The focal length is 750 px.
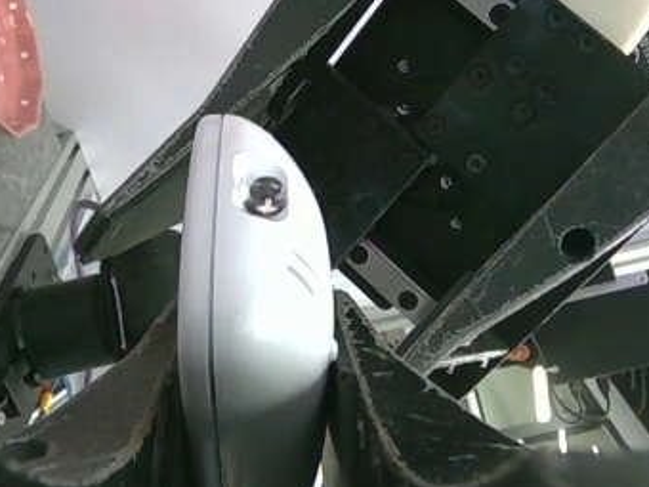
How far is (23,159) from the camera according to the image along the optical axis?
1.960 ft

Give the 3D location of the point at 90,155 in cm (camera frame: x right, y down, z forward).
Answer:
(-24.9, -9.3, 77.7)

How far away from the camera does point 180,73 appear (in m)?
0.75

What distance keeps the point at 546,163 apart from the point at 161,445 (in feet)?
0.48

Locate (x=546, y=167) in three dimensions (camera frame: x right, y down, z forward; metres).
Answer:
(0.058, -0.020, 0.200)

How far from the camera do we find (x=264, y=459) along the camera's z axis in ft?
0.31

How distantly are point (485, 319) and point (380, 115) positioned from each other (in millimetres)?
68

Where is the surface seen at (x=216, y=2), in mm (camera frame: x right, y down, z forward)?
(-105, -234, 713)

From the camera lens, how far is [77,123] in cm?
75.7

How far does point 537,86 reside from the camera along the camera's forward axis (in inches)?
7.77

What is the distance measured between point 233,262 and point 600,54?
0.14 metres

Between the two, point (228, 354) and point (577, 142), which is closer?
point (228, 354)

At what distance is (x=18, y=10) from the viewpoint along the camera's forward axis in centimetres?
60.5

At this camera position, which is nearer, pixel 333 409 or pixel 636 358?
pixel 333 409

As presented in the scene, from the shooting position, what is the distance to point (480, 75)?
0.20 metres

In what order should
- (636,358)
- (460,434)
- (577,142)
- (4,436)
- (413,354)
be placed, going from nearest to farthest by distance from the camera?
(460,434) < (413,354) < (577,142) < (4,436) < (636,358)

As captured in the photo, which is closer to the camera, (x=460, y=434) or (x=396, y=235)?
(x=460, y=434)

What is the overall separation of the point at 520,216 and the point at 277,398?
129mm

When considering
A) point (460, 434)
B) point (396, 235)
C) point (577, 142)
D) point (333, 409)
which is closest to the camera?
point (460, 434)

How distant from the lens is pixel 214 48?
2.421ft

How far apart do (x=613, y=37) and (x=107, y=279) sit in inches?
14.43

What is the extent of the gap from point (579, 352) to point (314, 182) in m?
0.93

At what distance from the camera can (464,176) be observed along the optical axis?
20.9 centimetres
